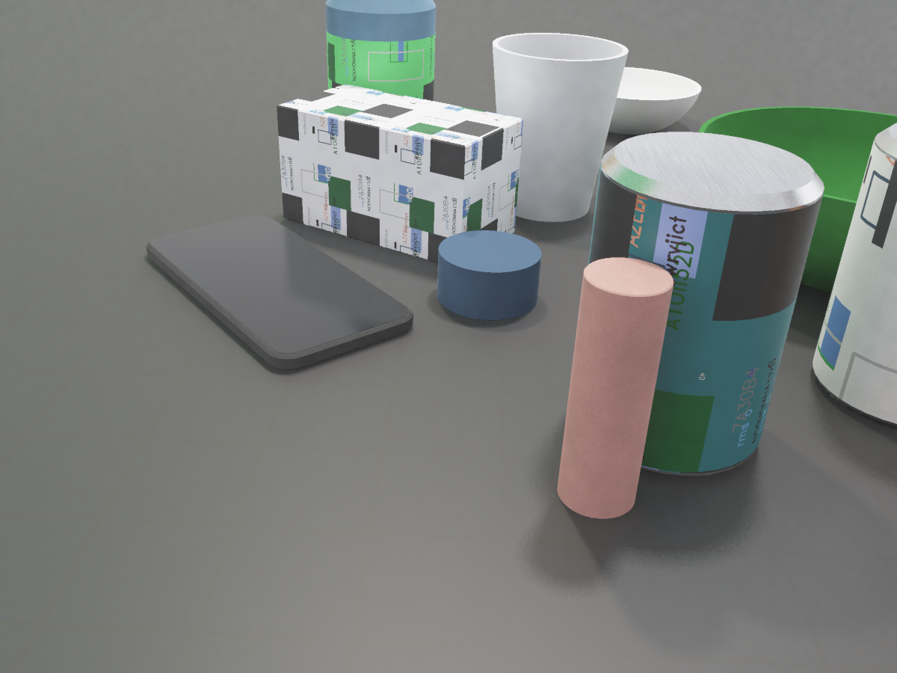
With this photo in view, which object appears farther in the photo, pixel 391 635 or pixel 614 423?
pixel 614 423

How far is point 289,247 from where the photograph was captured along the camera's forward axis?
0.472 metres

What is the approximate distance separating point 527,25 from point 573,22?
0.072 m

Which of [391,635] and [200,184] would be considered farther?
[200,184]

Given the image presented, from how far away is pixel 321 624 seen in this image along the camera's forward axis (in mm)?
258

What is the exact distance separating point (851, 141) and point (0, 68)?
74.0cm

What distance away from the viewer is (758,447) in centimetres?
34.2

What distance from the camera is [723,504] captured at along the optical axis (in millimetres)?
312

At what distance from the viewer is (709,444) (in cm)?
31.3

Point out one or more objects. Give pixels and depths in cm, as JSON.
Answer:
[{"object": "can", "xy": [722, 277], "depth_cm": 28.0}, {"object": "phone", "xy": [279, 291], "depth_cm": 42.7}]

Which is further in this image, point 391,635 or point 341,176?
point 341,176

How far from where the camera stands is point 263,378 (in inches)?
14.71

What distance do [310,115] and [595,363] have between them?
275mm

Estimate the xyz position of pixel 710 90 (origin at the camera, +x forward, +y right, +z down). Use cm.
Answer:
(84.7, 25.2, -23.6)

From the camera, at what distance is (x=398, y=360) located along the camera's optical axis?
390 millimetres

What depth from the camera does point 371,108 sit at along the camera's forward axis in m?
0.495

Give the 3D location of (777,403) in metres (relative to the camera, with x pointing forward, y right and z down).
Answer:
(0.370, 0.139, 0.028)

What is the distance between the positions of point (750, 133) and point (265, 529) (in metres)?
0.391
